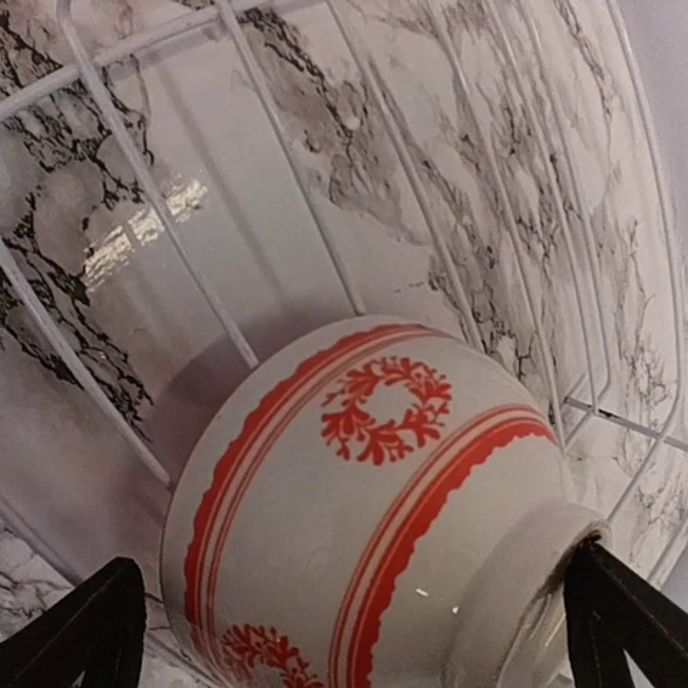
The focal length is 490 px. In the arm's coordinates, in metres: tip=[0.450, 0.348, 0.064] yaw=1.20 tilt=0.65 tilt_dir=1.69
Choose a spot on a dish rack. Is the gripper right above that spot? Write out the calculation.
Dish rack: at (86, 68)
Going straight down, the gripper lands at: (351, 590)
Error right in the image: about -0.040 m
Error up in the image: about 0.114 m
Image right, in the arm's axes = (cos(yaw), sin(yaw)) = (cos(1.20), sin(1.20)) = (0.362, 0.932)
Image up, in the arm's axes = (-sin(yaw), cos(yaw)) = (-0.932, 0.362)
Move = error right * image right + error up * image up = -0.040 * (0.362, 0.932) + 0.114 * (-0.932, 0.362) = (-0.121, 0.004) m
New position = tip + move = (0.450, 0.348) + (-0.121, 0.004) = (0.329, 0.352) m
Distance to move = sqrt((-0.121)^2 + 0.004^2) = 0.121 m
Lined up (within 0.02 m)? 0.121 >= 0.02, so no
